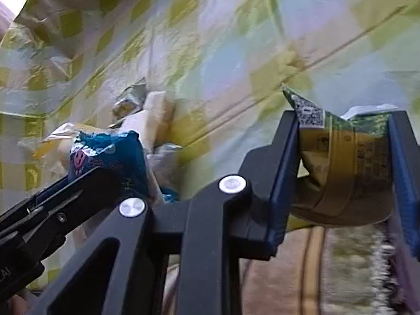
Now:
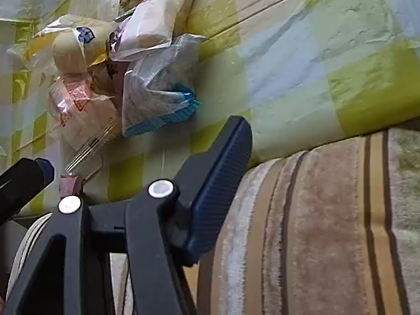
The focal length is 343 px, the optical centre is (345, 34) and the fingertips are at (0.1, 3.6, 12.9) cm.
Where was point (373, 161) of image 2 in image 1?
[311, 249]
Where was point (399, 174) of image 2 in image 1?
[331, 260]
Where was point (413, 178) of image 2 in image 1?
[344, 262]
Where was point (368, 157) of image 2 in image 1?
[308, 246]
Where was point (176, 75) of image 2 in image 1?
[159, 180]
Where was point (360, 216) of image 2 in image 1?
[296, 293]
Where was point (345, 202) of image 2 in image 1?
[284, 282]
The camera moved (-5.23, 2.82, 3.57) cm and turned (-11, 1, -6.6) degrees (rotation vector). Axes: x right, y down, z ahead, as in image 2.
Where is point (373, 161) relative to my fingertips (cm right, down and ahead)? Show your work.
Match in image 1: (311, 249)
Lens distortion: too large to triangulate
Estimated depth ≈ 16.6 cm
Right of the camera ≈ 1.4 cm
Down from the camera ≈ 6.5 cm
From the fingertips = (right, down, depth) - fingertips = (1.4, 6.5, 16.6) - (0.1, 3.6, 12.9) = (1.3, 2.9, 3.7) cm
If I closed now, would that point be between the fingertips? no
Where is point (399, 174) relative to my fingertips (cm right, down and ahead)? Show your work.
Match in image 1: (331, 260)
Lens distortion: too large to triangulate
Estimated depth ≈ 15.8 cm
Right of the camera ≈ 2.7 cm
Down from the camera ≈ 7.0 cm
From the fingertips = (right, down, depth) - fingertips = (2.7, 7.0, 15.8) - (0.1, 3.6, 12.9) = (2.6, 3.4, 2.9) cm
If I closed now, would that point be between the fingertips? no
